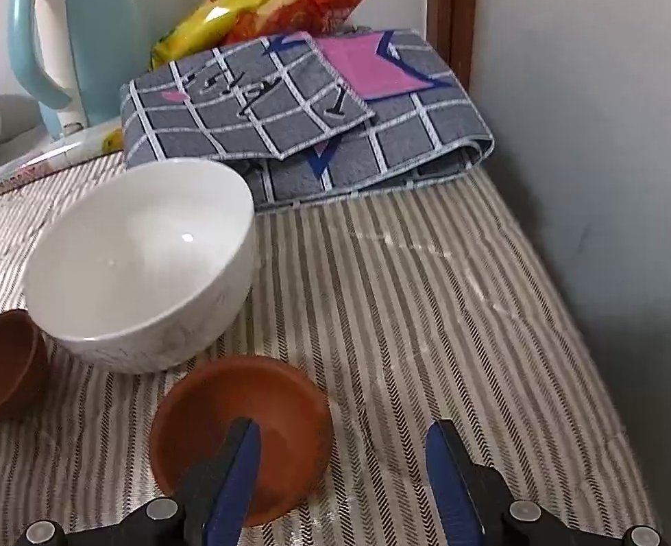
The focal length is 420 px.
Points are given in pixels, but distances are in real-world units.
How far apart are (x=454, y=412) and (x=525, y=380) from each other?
41 mm

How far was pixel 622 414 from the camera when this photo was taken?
1.009 feet

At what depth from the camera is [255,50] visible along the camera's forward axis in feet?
1.019

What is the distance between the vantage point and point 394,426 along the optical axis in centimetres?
17.3

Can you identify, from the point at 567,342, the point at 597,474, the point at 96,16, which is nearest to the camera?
the point at 597,474

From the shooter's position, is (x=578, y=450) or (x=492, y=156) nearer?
(x=578, y=450)

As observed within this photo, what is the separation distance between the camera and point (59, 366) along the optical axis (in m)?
0.201

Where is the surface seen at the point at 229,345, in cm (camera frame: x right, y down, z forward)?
(-5.3, 3.6, 20.6)

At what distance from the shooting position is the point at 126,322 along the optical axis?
202 millimetres

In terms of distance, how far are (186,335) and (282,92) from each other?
220mm

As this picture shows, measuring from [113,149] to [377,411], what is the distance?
33.7cm

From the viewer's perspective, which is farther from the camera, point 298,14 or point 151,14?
point 151,14

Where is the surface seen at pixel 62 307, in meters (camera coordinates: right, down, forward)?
(-0.132, 0.013, 0.173)

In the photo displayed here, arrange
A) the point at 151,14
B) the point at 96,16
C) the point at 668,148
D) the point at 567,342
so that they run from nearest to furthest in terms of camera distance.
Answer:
the point at 567,342 → the point at 668,148 → the point at 96,16 → the point at 151,14

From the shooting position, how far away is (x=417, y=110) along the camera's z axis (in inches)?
11.03

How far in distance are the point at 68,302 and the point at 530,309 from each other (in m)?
0.243

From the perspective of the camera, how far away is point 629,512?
0.435ft

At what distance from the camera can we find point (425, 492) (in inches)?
5.98

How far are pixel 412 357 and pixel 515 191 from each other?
14.17 inches

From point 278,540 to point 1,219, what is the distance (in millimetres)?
389

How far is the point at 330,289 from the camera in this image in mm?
227

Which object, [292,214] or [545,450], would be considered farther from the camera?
[292,214]

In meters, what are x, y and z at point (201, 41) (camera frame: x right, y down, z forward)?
(-0.140, -0.246, 0.380)
